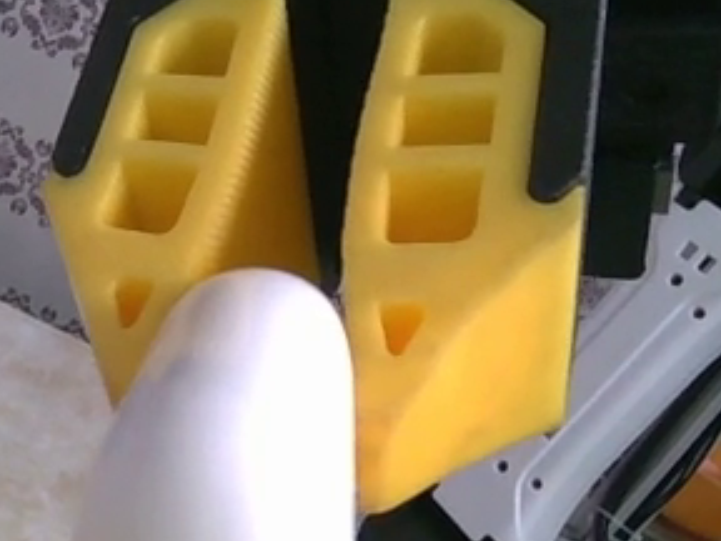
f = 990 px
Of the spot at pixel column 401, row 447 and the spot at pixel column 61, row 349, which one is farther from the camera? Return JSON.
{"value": "spot at pixel column 61, row 349"}
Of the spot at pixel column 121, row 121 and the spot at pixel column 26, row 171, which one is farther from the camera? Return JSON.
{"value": "spot at pixel column 26, row 171"}
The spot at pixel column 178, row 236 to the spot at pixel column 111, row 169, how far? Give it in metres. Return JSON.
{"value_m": 0.015}
